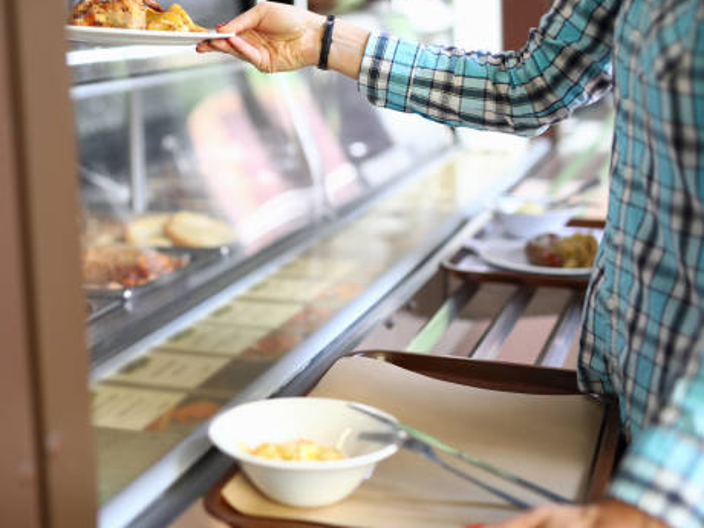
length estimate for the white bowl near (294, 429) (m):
0.18
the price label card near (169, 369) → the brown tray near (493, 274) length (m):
0.62
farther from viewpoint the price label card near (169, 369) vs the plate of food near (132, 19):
price label card
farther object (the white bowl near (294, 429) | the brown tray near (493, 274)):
brown tray
